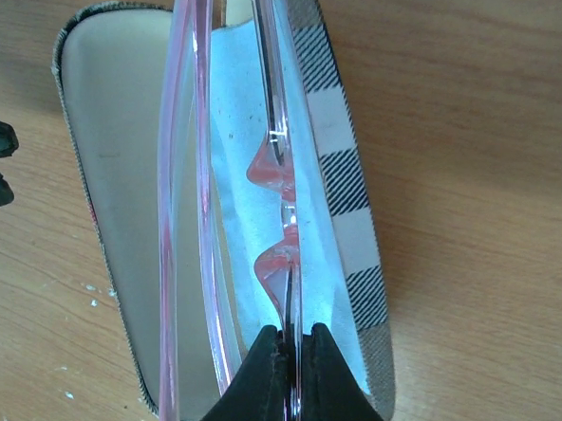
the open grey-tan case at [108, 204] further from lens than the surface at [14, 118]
No.

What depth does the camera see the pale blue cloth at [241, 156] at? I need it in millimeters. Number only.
143

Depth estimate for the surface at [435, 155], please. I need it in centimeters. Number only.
13.4

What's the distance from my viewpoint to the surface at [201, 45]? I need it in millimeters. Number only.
150

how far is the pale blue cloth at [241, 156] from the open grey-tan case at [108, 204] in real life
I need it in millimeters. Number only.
52

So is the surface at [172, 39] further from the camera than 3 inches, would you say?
Yes.

